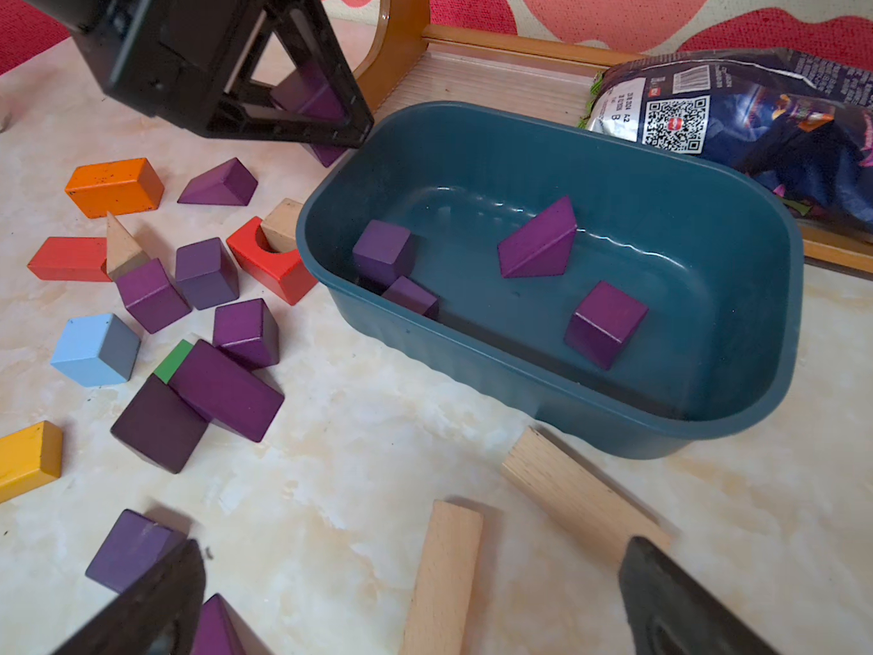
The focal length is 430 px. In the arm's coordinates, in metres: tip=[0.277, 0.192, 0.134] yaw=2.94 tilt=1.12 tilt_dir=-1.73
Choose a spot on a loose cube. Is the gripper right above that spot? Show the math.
Loose cube: at (606, 325)
Going straight down, the gripper lands at: (429, 614)
Error right in the image ≈ 0.098 m
Error up in the image ≈ 0.120 m
Image right, in the arm's axes = (cos(yaw), sin(yaw)) = (cos(2.94), sin(2.94)) = (-0.980, 0.200)
Image up, in the arm's axes = (-sin(yaw), cos(yaw)) = (-0.200, -0.980)
Move = error right × image right + error up × image up = 0.098 × (-0.980, 0.200) + 0.120 × (-0.200, -0.980) = (-0.120, -0.098) m
New position = tip + move = (0.277, 0.192) + (-0.120, -0.098) = (0.157, 0.094) m
Distance to move = √((-0.120)² + (-0.098)²) = 0.155 m
Lined up (within 0.02 m)? 0.155 ≥ 0.02, so no
